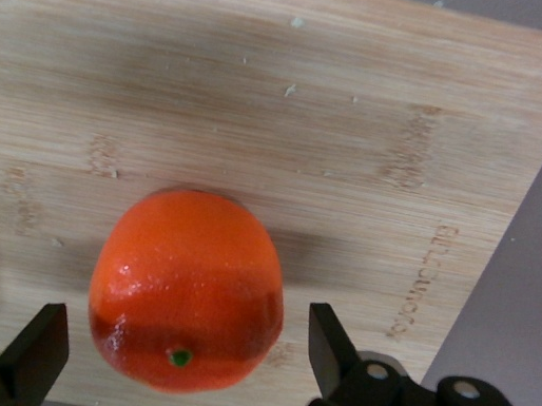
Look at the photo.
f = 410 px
[INFO] planar fingertip move to the wooden cutting board at (376, 126): right: 7.5 centimetres, up: 7.5 centimetres
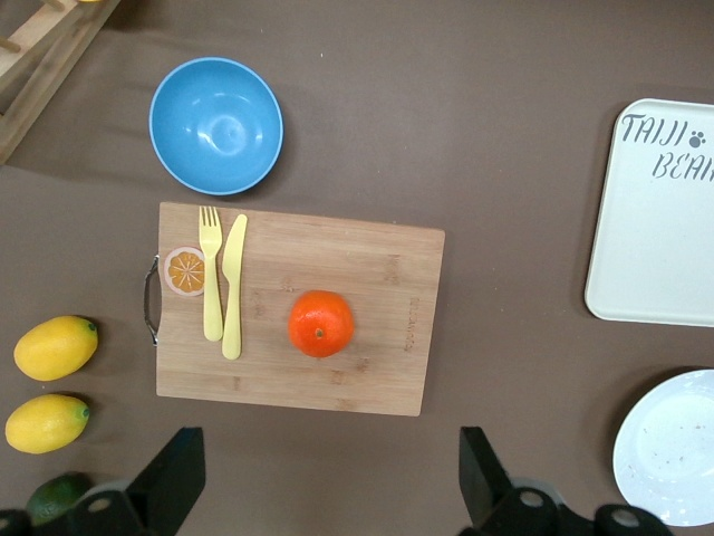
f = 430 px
[INFO] planar fingertip move to the wooden cutting board at (383, 265): right: 3.7 centimetres, up: 4.0 centimetres
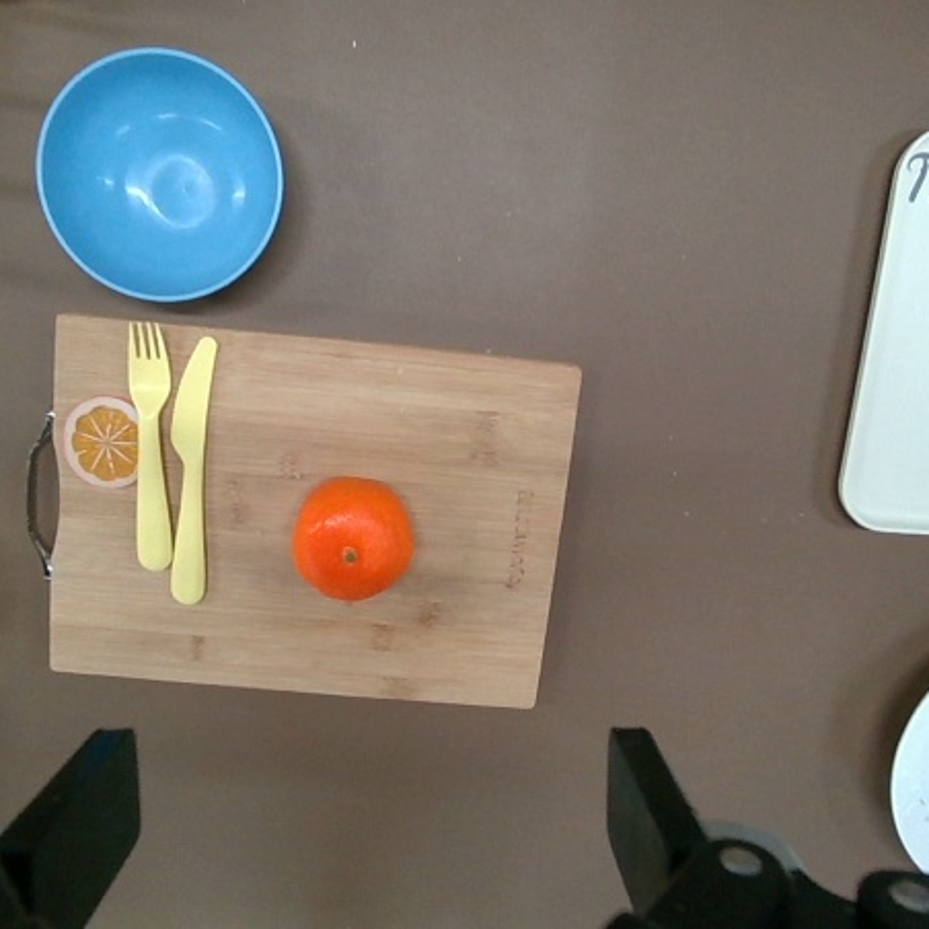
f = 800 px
[INFO] planar fingertip move to the wooden cutting board at (467, 430): right: 3.7 centimetres, up: 4.0 centimetres
